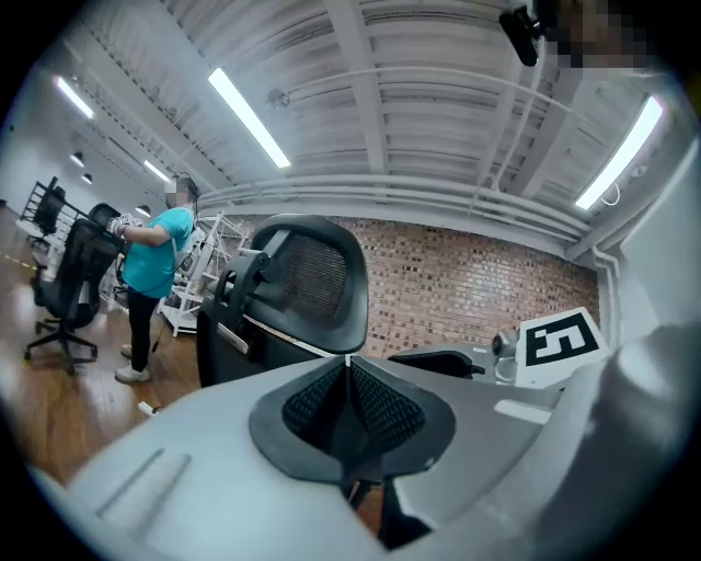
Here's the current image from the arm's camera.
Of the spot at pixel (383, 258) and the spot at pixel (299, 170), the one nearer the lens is the spot at pixel (383, 258).
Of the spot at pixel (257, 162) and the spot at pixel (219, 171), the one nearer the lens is the spot at pixel (257, 162).
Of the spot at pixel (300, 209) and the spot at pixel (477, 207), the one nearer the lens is the spot at pixel (477, 207).
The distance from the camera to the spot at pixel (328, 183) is 2.18 metres.
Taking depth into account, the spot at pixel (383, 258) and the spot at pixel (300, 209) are 1.61 metres apart.
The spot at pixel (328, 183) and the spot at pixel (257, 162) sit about 1.32 metres from each other.
